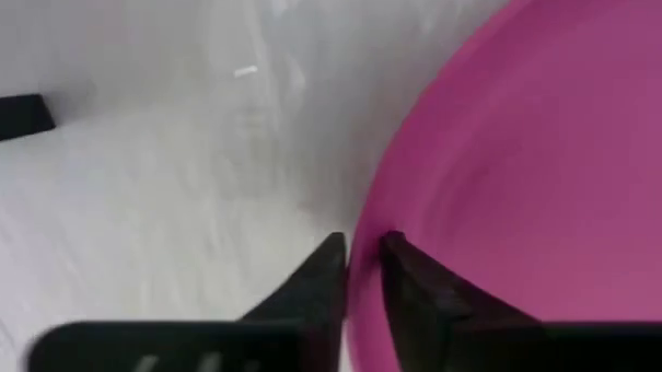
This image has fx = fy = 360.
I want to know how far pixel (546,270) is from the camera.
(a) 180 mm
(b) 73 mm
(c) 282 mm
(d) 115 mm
d
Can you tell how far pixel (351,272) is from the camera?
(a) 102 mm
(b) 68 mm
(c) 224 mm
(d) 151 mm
a
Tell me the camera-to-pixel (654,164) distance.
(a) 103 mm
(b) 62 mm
a
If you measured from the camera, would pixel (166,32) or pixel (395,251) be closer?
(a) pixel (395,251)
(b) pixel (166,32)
a
